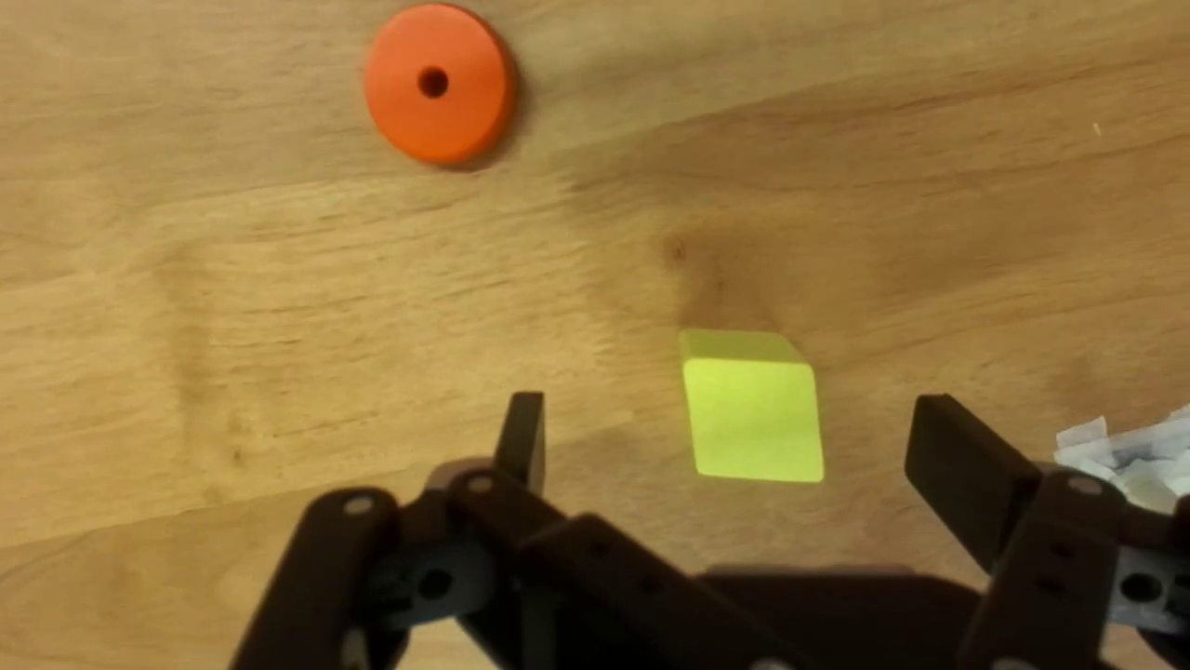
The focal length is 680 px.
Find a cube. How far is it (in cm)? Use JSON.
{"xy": [758, 420], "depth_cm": 15.2}
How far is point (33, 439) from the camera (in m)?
0.207
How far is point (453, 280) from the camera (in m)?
0.186
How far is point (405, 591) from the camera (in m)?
0.111
